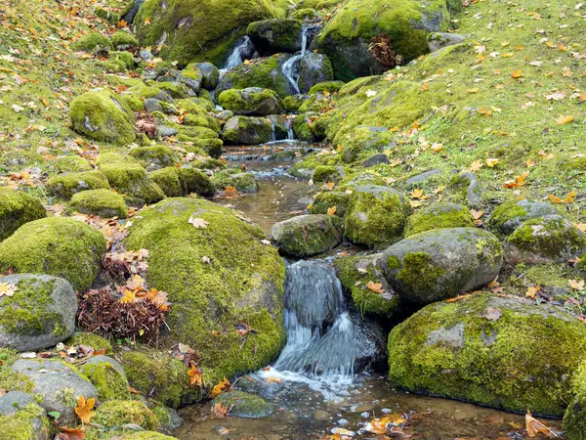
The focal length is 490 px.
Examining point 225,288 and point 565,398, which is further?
point 225,288

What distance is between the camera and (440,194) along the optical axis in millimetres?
7504

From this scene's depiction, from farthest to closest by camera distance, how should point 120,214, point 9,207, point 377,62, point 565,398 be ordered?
1. point 377,62
2. point 120,214
3. point 9,207
4. point 565,398

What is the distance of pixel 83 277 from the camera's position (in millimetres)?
5094

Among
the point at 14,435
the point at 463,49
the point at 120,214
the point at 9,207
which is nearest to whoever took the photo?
the point at 14,435

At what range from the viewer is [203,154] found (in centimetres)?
1205

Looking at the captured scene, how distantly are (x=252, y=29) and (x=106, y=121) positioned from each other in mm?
10630

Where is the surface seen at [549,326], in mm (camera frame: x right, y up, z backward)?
(2460, -1017, -4742)

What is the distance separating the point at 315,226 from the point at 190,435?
371 cm

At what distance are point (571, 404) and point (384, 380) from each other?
6.17 feet

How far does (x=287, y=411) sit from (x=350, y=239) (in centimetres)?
313

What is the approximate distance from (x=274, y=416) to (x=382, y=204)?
3.58 m

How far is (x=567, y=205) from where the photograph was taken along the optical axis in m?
6.38

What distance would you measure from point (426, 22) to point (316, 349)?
1297 centimetres

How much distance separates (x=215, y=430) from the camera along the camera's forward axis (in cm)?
433

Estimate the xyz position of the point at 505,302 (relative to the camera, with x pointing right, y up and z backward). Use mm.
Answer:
(2210, -858, -5141)

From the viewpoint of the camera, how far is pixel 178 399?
466 cm

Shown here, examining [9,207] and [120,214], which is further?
[120,214]

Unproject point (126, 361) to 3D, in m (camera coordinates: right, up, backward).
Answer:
(-1.54, -1.30, -4.56)

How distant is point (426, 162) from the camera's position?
8852 millimetres

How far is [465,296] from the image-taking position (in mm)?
5430

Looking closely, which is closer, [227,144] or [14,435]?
[14,435]

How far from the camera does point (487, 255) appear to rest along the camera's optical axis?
5391mm
